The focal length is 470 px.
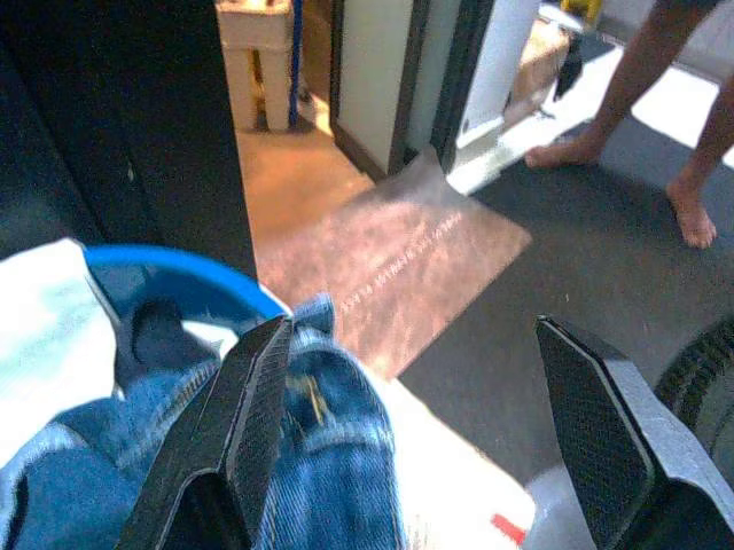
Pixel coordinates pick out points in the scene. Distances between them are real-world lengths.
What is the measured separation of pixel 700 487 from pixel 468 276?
0.887 m

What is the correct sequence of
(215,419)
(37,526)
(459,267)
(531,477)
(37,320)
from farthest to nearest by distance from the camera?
(459,267) → (531,477) → (37,320) → (37,526) → (215,419)

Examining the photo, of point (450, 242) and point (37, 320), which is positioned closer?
point (37, 320)

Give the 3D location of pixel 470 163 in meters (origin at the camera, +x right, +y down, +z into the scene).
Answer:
(0.255, -0.260, 1.149)

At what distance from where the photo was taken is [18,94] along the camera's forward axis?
0.264 metres

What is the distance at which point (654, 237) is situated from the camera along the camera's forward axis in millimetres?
1047

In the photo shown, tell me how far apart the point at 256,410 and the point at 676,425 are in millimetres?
70

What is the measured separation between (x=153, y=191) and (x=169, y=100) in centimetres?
7.4

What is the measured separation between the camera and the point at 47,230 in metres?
0.319

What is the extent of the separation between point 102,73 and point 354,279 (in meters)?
0.655

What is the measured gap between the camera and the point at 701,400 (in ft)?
1.069

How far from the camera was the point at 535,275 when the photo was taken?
949mm

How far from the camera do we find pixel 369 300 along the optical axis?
0.889 metres

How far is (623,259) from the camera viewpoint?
3.260 feet

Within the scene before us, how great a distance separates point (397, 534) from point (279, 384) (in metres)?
0.109

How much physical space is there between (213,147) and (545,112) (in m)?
1.164

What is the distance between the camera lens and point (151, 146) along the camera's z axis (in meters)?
0.345

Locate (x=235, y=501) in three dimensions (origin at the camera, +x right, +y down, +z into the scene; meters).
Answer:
(-0.020, 0.036, 0.070)

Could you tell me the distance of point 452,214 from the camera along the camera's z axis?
3.396 feet

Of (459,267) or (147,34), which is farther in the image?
(459,267)

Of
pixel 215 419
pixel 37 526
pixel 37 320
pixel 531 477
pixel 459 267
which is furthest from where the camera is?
pixel 459 267

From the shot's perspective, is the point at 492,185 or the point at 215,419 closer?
the point at 215,419

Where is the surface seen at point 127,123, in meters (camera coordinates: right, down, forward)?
(-0.168, -0.101, 0.322)
